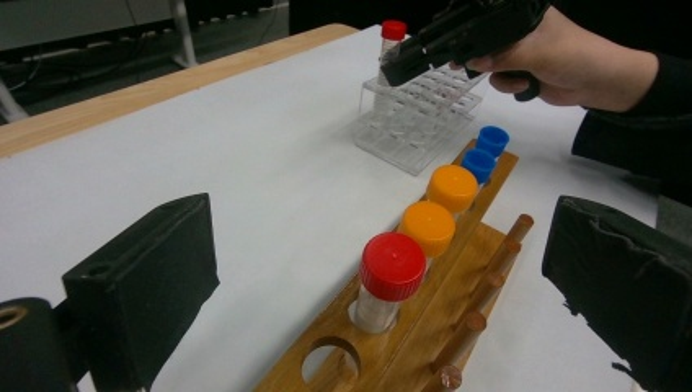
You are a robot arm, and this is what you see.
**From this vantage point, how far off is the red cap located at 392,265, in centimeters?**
11.2 cm, roughly.

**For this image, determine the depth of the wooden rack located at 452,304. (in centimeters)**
It's about 23.7 cm away.

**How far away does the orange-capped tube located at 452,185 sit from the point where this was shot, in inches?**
About 6.1 in.

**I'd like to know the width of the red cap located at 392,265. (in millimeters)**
About 19 mm across.

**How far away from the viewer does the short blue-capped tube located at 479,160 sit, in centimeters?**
Its depth is about 17.9 cm.

